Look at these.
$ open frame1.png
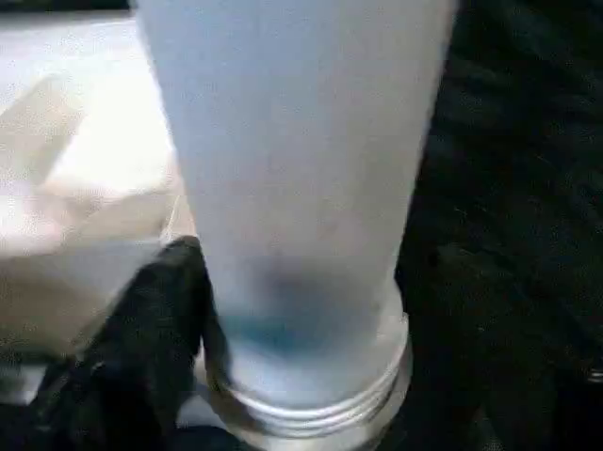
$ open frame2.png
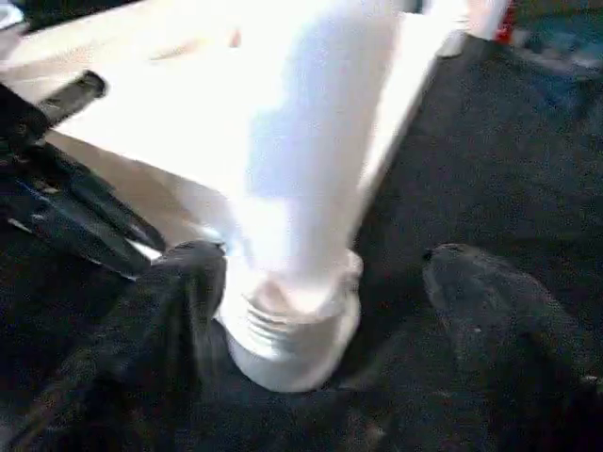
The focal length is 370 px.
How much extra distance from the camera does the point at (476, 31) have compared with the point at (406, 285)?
13.3 inches
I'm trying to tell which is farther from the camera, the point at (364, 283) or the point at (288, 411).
the point at (364, 283)
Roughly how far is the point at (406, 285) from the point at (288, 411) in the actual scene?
3.8 inches
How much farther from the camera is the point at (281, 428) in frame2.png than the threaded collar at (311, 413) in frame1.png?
3.0 inches
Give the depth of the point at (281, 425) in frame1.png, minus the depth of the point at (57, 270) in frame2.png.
-4.9 inches
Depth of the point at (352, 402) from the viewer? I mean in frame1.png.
3.5 inches
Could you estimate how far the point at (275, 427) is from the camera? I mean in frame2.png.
6.4 inches
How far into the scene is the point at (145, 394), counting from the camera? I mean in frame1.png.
2.2 inches
